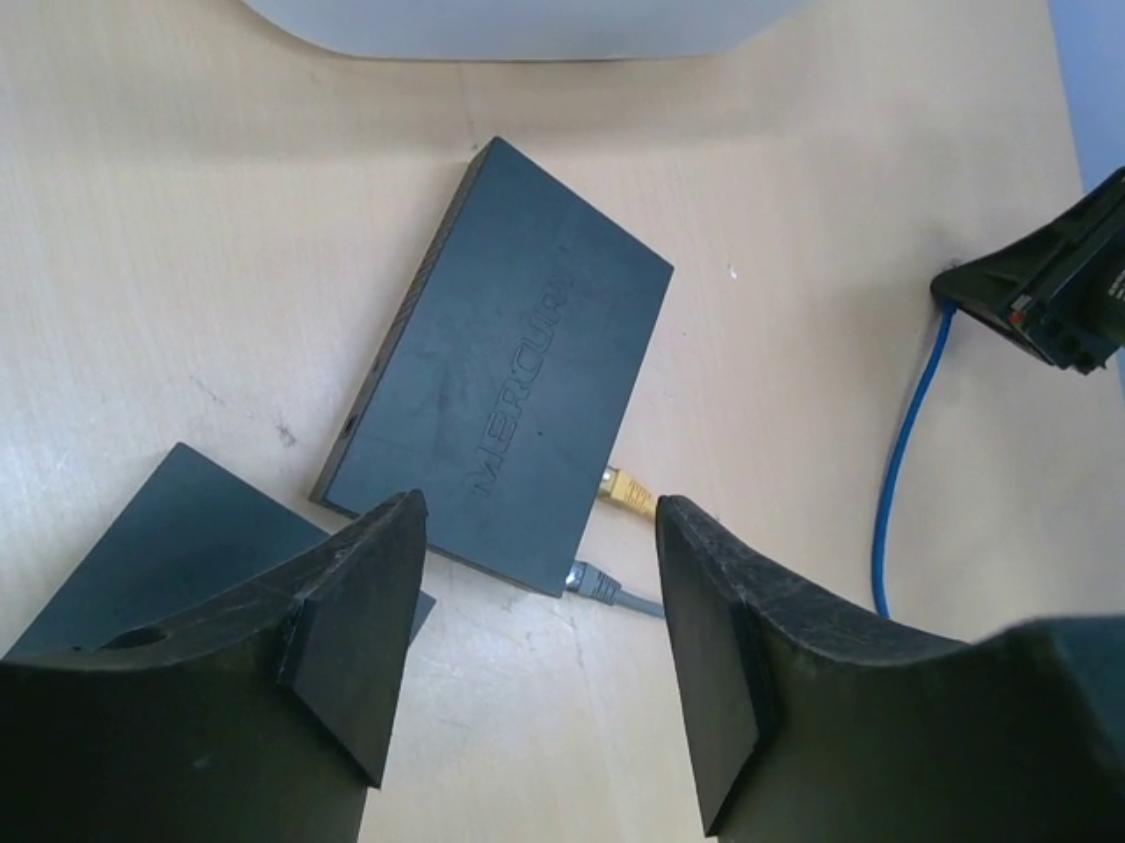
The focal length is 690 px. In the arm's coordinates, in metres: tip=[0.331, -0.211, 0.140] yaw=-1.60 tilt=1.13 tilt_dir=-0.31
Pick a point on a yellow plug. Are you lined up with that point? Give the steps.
Yellow plug: pixel (619, 487)
Where the gripper would land if lowered vertically: (379, 523)
Gap right in the image ≈ 0.100 m
Gap up in the image ≈ 0.016 m
Image right, in the arm's axes = (cos(yaw), sin(yaw)) = (cos(-1.60), sin(-1.60)) = (-0.029, -1.000)
Image up, in the arm's axes = (-sin(yaw), cos(yaw)) = (1.000, -0.029)
Move = gap right * image right + gap up * image up = 0.100 * (-0.029, -1.000) + 0.016 * (1.000, -0.029) = (0.013, -0.100) m
New position = tip + move = (0.331, -0.211) + (0.013, -0.100) = (0.344, -0.311) m
Distance to move = sqrt(0.013^2 + (-0.100)^2) = 0.101 m
Lined up (within 0.02 m)? 0.101 >= 0.02, so no
